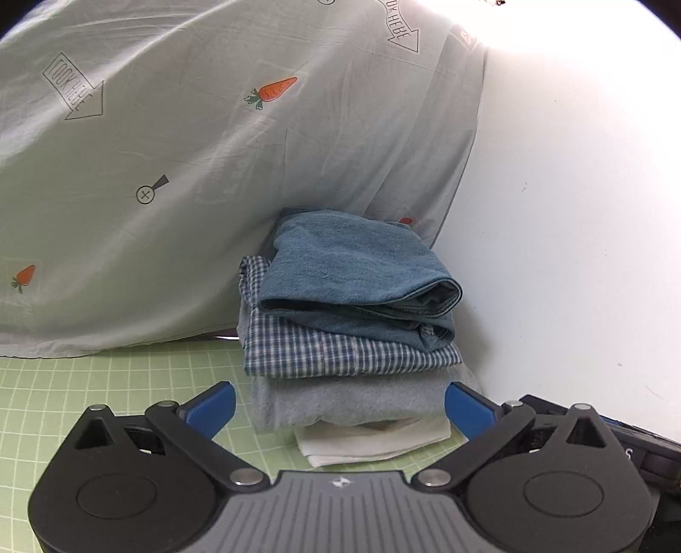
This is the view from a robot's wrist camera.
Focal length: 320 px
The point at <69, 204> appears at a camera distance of 31.2 cm.
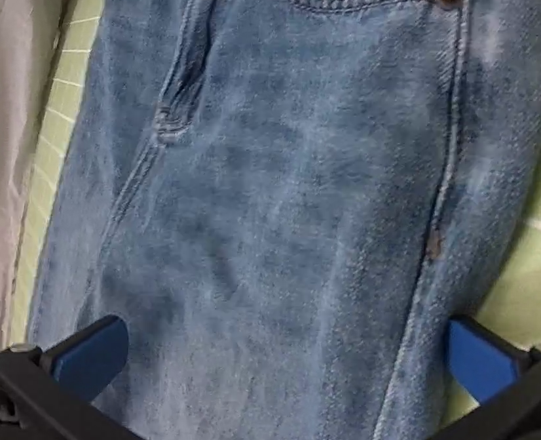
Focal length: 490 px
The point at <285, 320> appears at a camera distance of 19.7 cm.
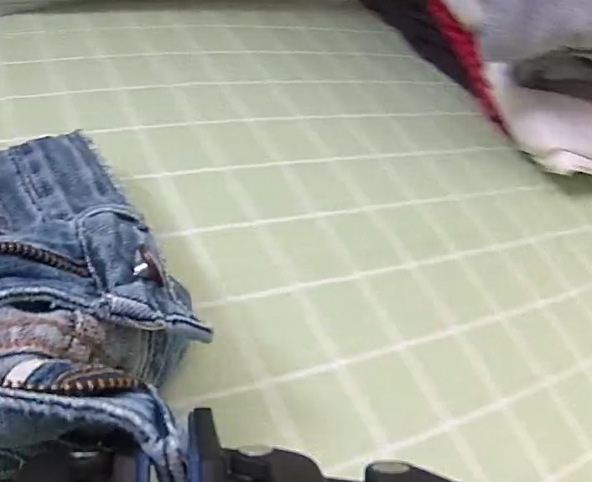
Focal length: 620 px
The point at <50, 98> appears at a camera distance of 38.0 cm.
